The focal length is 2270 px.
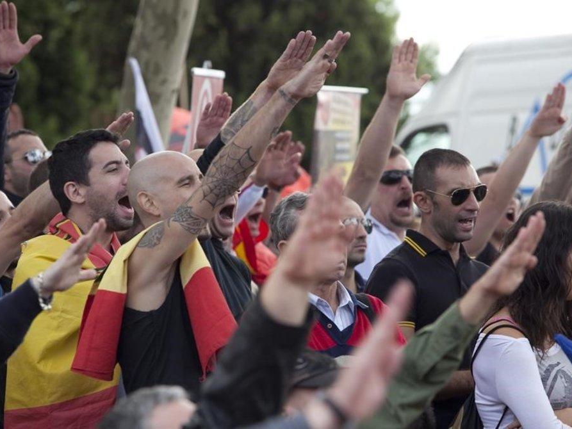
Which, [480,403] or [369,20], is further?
[369,20]

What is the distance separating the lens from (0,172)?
39.4 feet

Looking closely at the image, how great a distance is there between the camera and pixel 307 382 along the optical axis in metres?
6.02

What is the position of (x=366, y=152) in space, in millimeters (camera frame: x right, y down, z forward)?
(419, -321, 11763)

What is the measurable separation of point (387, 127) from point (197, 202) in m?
3.73

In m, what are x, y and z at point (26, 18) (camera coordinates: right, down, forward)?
(-4.14, -3.13, 36.18)

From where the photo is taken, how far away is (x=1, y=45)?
11548mm

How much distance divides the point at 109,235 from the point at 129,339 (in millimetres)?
1891

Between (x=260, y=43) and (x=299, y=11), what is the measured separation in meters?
1.24

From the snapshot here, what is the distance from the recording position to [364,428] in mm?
6186

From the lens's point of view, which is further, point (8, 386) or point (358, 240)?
point (358, 240)

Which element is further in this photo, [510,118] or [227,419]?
[510,118]

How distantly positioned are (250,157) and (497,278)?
6.84 ft

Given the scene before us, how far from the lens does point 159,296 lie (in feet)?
27.1

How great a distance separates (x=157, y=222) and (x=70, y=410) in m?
0.84

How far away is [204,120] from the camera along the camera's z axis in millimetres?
11721

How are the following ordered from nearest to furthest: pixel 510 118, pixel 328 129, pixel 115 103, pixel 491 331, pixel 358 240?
pixel 491 331
pixel 358 240
pixel 328 129
pixel 510 118
pixel 115 103

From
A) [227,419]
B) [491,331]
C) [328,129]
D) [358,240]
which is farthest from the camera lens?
[328,129]

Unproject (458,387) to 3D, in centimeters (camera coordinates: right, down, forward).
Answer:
(75, 75, 986)

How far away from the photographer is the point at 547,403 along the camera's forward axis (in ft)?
26.5

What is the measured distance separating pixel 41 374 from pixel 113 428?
362cm

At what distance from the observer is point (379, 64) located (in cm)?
4971

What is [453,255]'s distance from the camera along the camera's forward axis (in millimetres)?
11120
